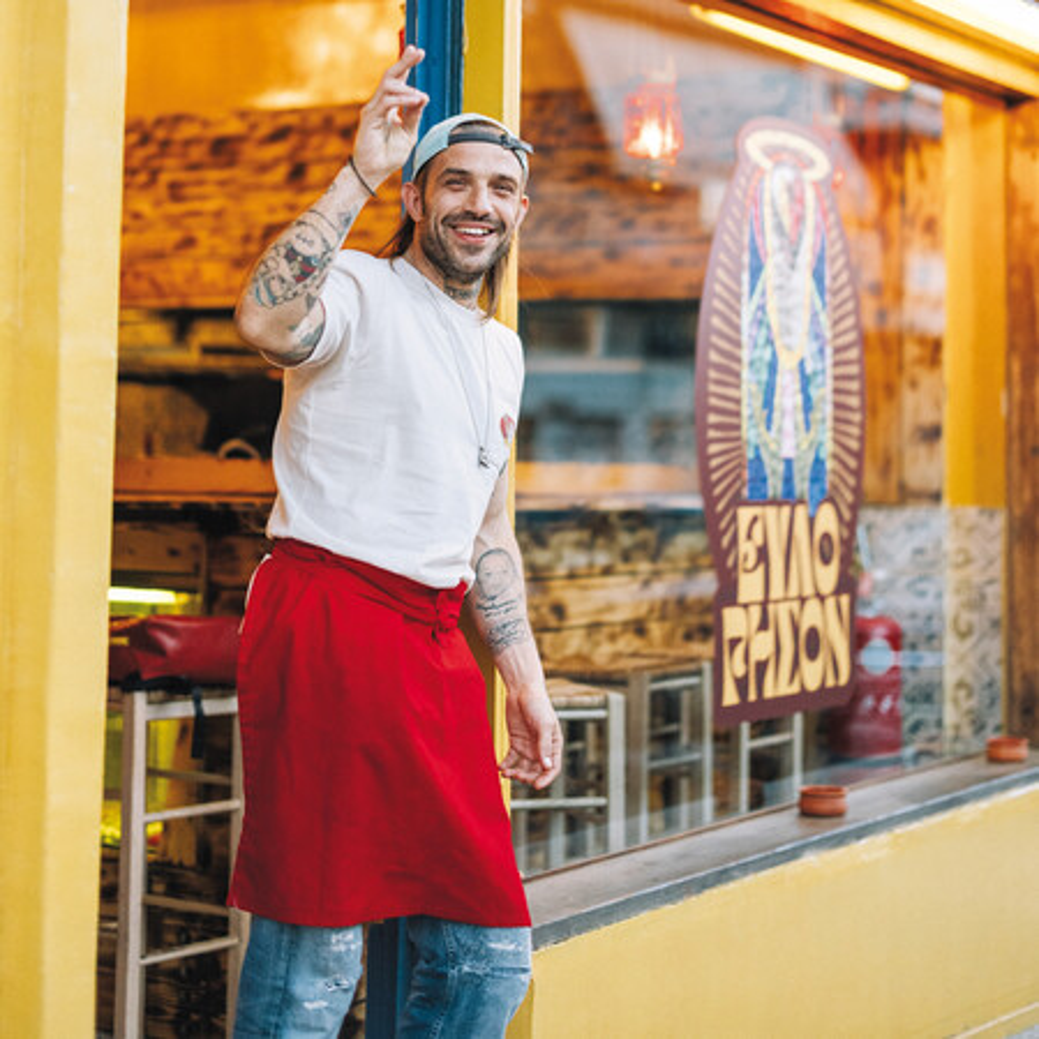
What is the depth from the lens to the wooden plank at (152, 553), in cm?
479.7
